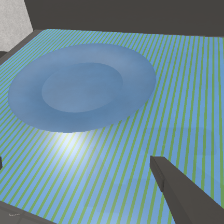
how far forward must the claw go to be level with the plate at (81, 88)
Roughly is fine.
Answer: 0.25 m
